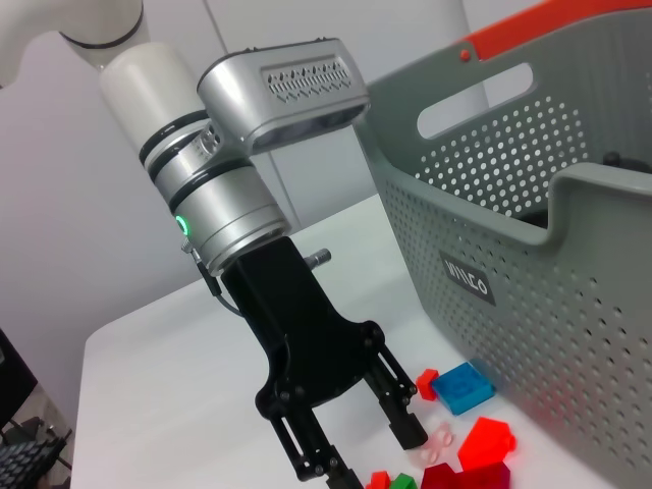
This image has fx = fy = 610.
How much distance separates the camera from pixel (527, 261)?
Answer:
about 28.1cm
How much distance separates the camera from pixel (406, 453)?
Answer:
about 40.1cm
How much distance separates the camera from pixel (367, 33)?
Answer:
about 79.6cm
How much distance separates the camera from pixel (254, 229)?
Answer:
about 36.3cm
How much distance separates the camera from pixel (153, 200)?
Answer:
about 80.3cm
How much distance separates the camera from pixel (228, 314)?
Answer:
about 68.6cm
